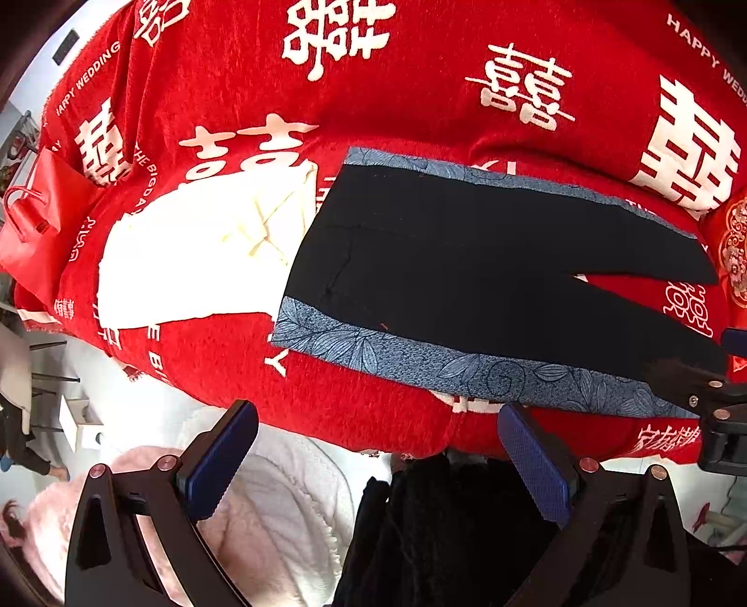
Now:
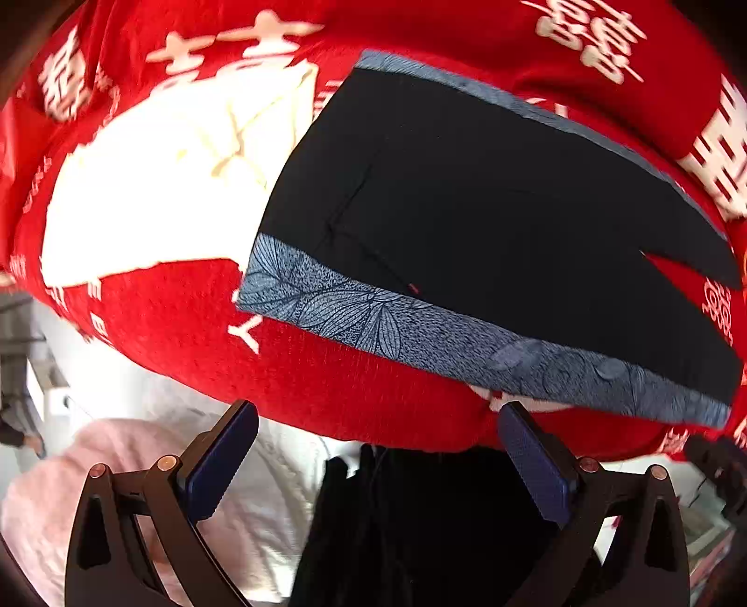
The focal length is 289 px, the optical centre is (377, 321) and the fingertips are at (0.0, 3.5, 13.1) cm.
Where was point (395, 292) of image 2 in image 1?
[372, 330]
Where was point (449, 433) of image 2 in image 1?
[424, 434]
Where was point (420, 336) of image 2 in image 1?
[390, 357]
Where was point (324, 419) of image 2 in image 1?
[331, 426]
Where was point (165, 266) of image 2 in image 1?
[217, 317]
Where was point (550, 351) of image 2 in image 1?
[487, 361]
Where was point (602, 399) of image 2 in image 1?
[547, 398]
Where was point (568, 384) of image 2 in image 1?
[511, 387]
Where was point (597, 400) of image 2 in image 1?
[543, 399]
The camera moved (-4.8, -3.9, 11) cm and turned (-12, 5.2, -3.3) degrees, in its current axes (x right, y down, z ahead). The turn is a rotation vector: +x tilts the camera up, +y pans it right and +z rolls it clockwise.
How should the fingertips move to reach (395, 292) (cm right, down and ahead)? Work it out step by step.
Match in image 1: (372, 330)
Lens distortion: small
With the camera's turn undone = (372, 330) rotated by (12, -5.2, 3.3) degrees = (347, 268)
Disparity in x = 347 - 395 = -48 px
Pixels from centre = 347 - 377 = -30 px
Depth = (focal length × move right - pixels from centre × move ahead) / disparity = (289 × (-4.8) - (-30) × 11) / (-48) = (-1387.2 - (-330)) / (-48) = -1057.2 / (-48) = 22.0 cm
Right of the camera = (x - centre x) × depth / focal length = (395 - 377) × 22.0 / 289 = 1.4 cm
Down from the camera = (y - centre y) × depth / focal length = (292 - 321) × 22.0 / 289 = -2.2 cm
From the fingertips = (right, down, depth) - fingertips = (1.4, -2.2, 22.0) - (0.0, 3.5, 13.1) = (1.4, -5.7, 8.9) cm
Between the fingers? no
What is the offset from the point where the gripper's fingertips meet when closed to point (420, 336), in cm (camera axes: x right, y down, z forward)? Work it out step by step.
Match in image 1: (390, 357)
Lens distortion: small
With the camera's turn undone = (390, 357) rotated by (12, -5.2, 3.3) degrees = (363, 296)
Disparity in x = 363 - 420 = -57 px
Pixels from centre = 363 - 377 = -14 px
Depth = (focal length × move right - pixels from centre × move ahead) / disparity = (289 × (-4.8) - (-14) × 11) / (-57) = (-1387.2 - (-154)) / (-57) = -1233.2 / (-57) = 21.6 cm
Right of the camera = (x - centre x) × depth / focal length = (420 - 377) × 21.6 / 289 = 3.2 cm
Down from the camera = (y - centre y) × depth / focal length = (336 - 321) × 21.6 / 289 = 1.1 cm
From the fingertips = (right, down, depth) - fingertips = (3.2, 1.1, 21.6) - (0.0, 3.5, 13.1) = (3.2, -2.4, 8.5) cm
Between the fingers? no
